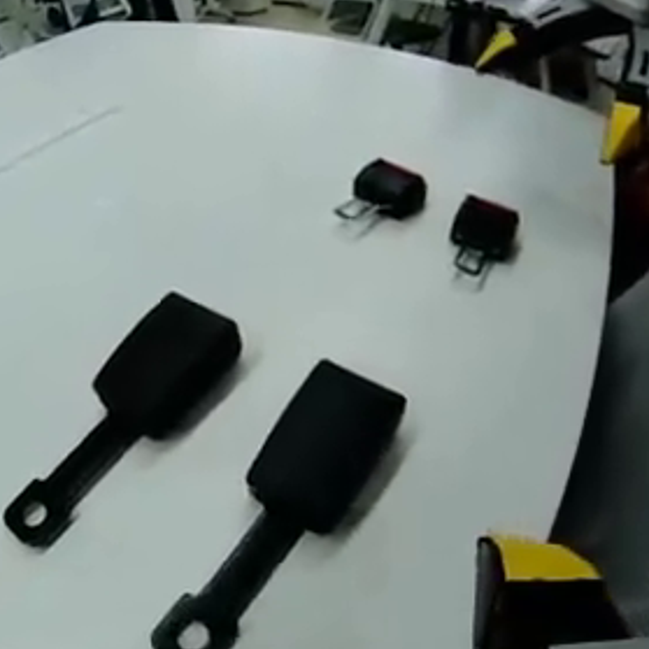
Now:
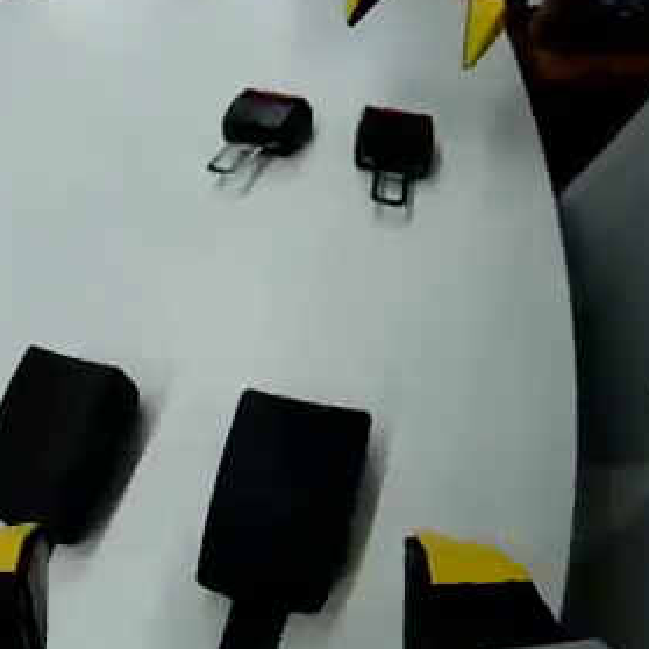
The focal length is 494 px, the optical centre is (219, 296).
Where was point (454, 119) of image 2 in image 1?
[542, 221]
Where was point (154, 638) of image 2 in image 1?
[193, 528]
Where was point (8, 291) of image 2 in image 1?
[154, 258]
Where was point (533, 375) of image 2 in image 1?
[544, 424]
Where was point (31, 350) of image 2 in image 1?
[170, 294]
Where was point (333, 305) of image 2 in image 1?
[403, 332]
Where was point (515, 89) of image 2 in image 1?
[603, 205]
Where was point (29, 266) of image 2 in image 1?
[176, 244]
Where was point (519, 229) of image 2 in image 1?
[567, 316]
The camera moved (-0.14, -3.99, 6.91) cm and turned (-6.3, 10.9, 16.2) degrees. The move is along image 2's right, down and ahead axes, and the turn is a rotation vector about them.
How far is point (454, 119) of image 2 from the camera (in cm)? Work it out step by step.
Same point in image 1: (542, 221)
Lens distortion: too large to triangulate
Depth ≈ 31.9 cm
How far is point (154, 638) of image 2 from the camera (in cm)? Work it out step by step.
Same point in image 1: (193, 528)
Lens distortion: too large to triangulate
Depth ≈ 15.5 cm
